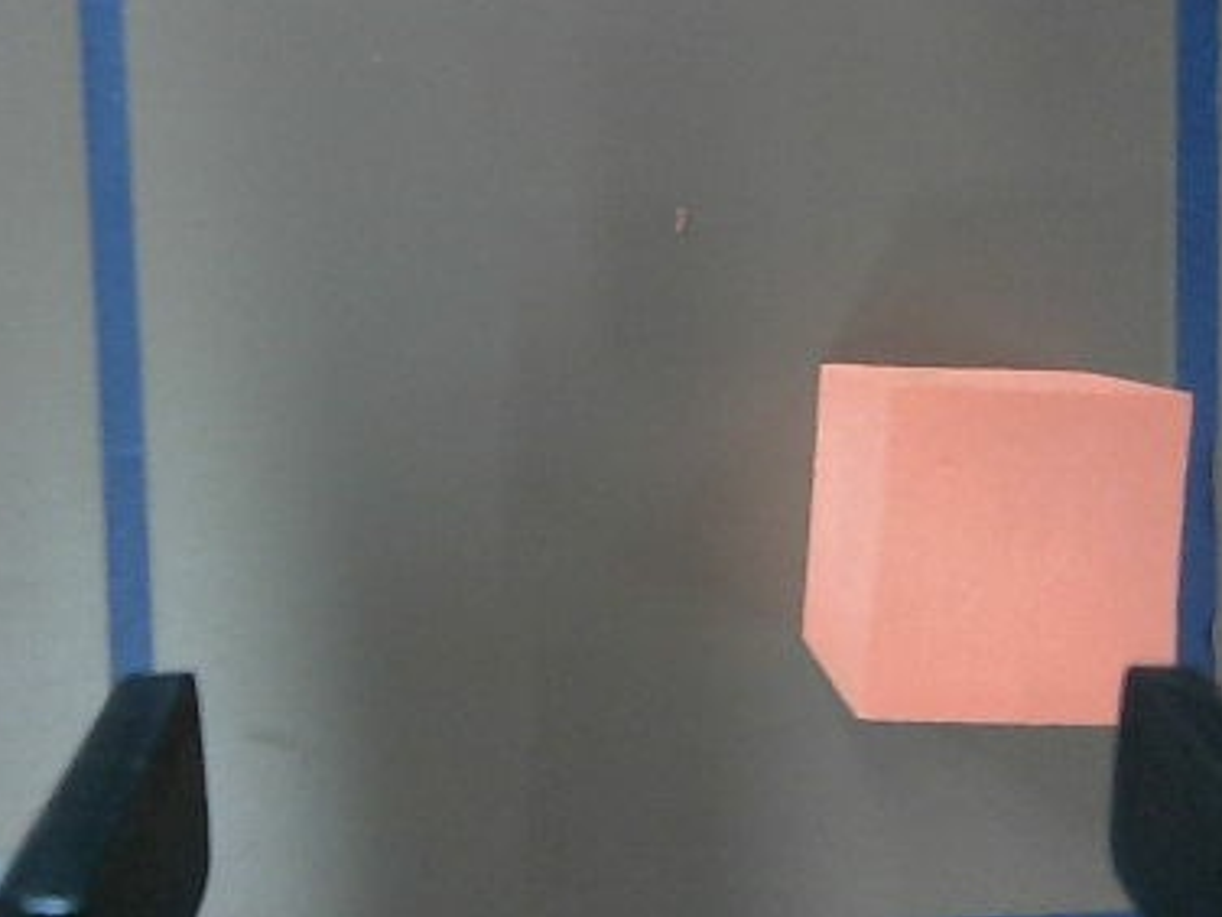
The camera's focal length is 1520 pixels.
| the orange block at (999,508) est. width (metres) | 0.076 |
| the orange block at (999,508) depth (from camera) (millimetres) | 287 |
